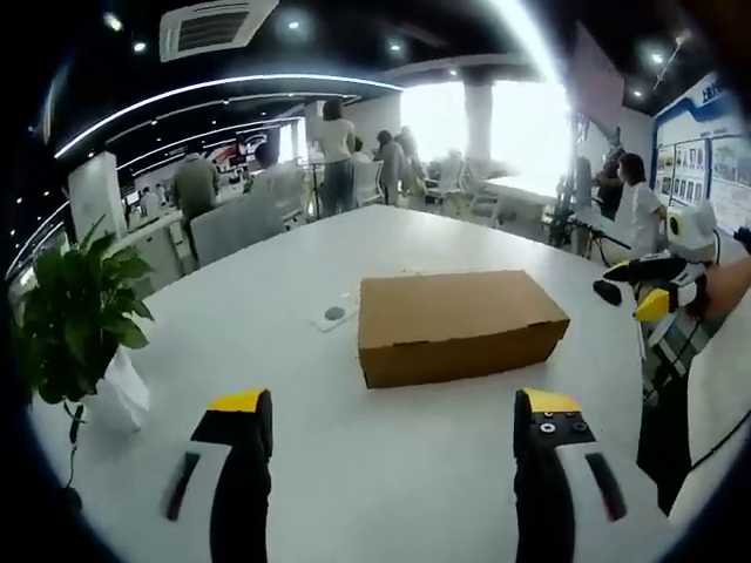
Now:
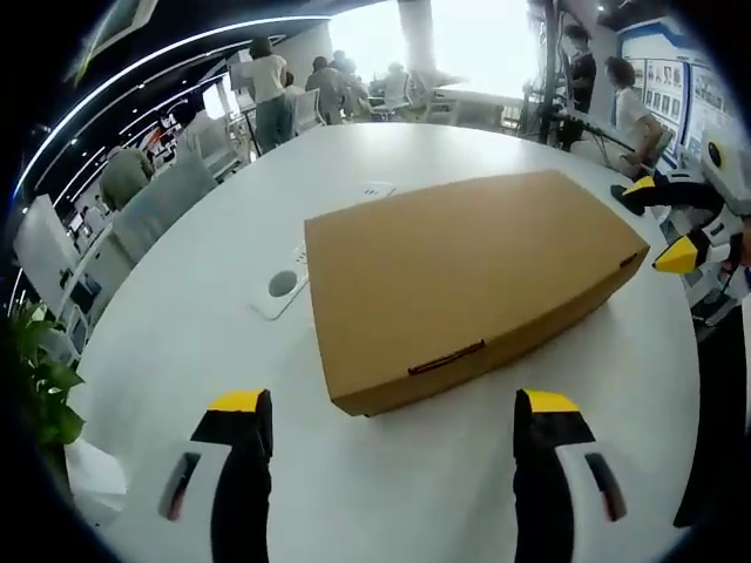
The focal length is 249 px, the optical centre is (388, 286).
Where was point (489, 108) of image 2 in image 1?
[528, 205]
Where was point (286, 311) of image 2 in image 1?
[336, 329]
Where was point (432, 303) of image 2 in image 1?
[414, 325]
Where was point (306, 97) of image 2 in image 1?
[370, 167]
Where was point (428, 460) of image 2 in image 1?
[397, 421]
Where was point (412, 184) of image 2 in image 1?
[434, 270]
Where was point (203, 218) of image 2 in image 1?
[274, 253]
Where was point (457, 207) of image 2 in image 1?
[444, 287]
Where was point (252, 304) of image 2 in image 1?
[310, 320]
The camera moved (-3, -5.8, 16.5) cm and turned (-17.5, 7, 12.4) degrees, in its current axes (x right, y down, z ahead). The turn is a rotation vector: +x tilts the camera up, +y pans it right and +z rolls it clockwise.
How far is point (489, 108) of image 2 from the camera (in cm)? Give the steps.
Match in image 1: (528, 205)
Lens distortion: too large to triangulate
Depth ~ 156.6 cm
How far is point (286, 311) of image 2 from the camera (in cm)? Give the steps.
Match in image 1: (336, 329)
Lens distortion: small
Corrected for the turn = (336, 329) rotated by (17.5, -7, -12.4) degrees = (307, 267)
Parallax in y = 267 - 311 = -44 px
Pixels from centre = 267 - 286 = -19 px
Depth = (focal length * move down - pixels from centre * move ahead) / parallax = (249 * (-5.8) - (-19) * 16.5) / (-44) = (-1444.2 - (-313.5)) / (-44) = -1130.7 / (-44) = 25.7 cm
